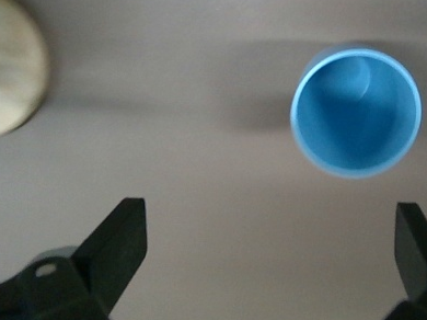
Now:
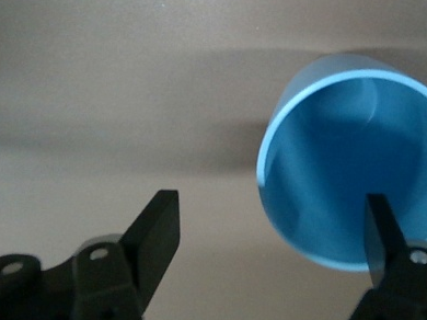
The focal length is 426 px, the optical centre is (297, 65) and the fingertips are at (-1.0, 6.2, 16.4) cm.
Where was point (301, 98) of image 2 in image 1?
[315, 70]
